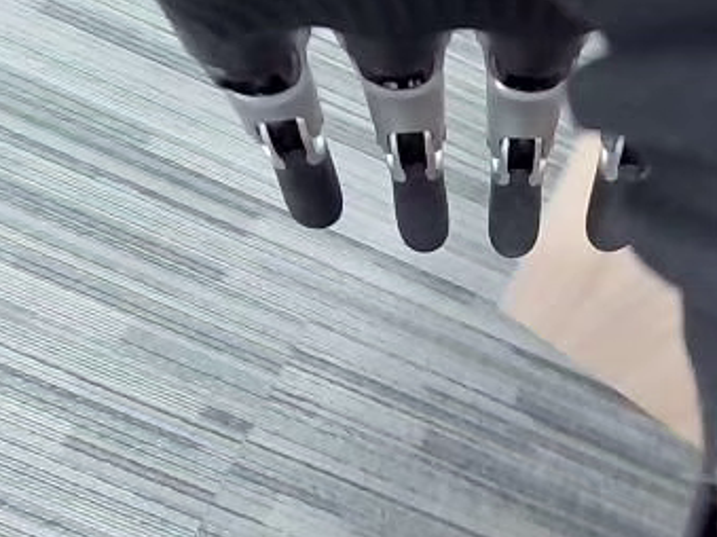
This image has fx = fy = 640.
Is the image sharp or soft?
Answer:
The image is fairly soft, with some blur on the beige surface and the dark area at the right.
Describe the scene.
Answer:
Black and grey robotic fingers reach down from the top of the view over a grey striped floor. A plain beige surface shows at the right, partly hidden by a dark shape along the edge. The fingers don't appear to be holding anything.
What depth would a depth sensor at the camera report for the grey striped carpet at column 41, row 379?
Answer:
64.7cm
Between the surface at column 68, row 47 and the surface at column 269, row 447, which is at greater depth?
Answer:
the surface at column 68, row 47
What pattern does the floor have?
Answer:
Thin, uneven diagonal stripes
